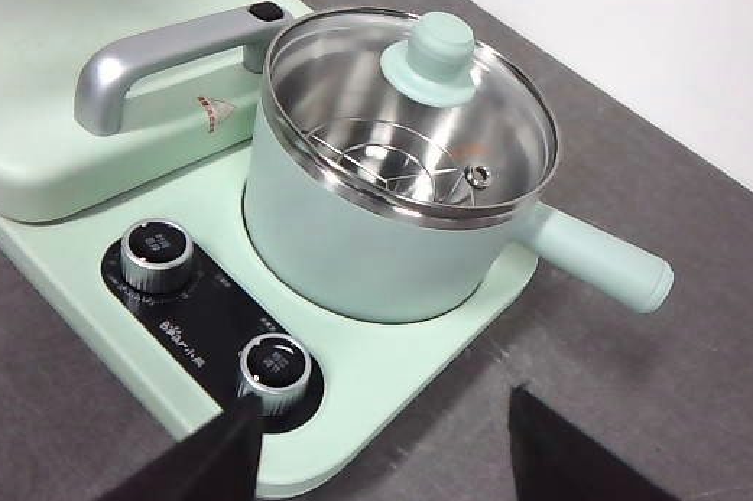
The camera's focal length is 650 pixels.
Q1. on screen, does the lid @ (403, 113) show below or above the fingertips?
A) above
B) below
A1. A)

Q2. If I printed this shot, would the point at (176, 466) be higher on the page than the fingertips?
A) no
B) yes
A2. A)

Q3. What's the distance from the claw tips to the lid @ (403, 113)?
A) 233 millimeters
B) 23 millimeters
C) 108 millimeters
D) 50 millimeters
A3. A)

